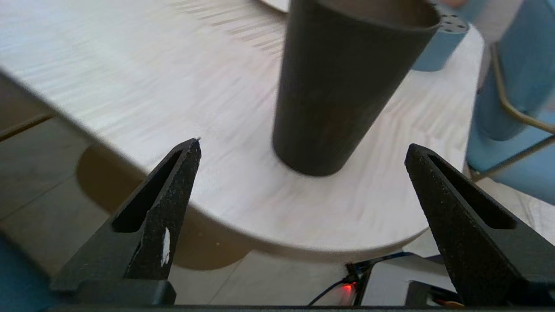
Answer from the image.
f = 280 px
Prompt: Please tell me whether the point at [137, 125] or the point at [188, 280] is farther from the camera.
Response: the point at [188, 280]

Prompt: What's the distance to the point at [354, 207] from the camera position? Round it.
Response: 8 in

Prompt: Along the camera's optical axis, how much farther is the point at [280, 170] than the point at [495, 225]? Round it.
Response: 5 in

